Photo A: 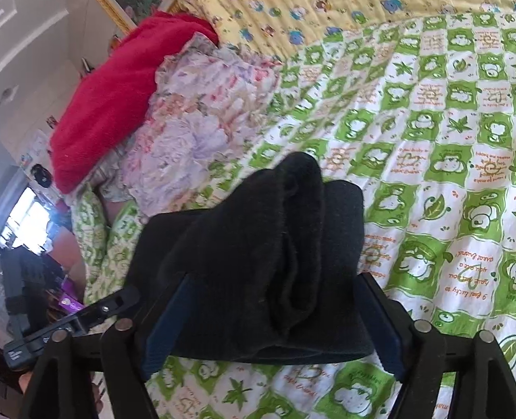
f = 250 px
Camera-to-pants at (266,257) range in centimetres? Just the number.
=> 12.1
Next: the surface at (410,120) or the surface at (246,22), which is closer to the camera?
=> surface at (410,120)
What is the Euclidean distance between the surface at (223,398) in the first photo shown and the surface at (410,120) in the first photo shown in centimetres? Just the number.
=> 31.2
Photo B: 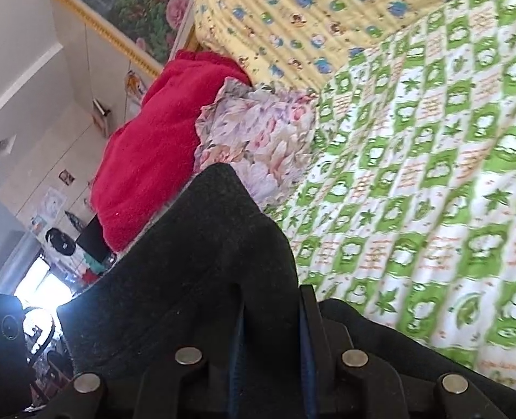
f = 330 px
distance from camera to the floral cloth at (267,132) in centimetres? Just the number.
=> 64.7
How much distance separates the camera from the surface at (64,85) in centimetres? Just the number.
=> 233.1
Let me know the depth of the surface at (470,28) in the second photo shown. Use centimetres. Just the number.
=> 29.8
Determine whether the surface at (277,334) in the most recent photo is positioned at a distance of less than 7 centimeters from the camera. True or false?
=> False.
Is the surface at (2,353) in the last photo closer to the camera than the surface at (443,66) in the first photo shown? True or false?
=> True.
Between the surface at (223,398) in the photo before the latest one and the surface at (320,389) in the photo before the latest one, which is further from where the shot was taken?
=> surface at (223,398) in the photo before the latest one
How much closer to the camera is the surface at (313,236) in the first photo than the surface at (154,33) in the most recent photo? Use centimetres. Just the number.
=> 112.5
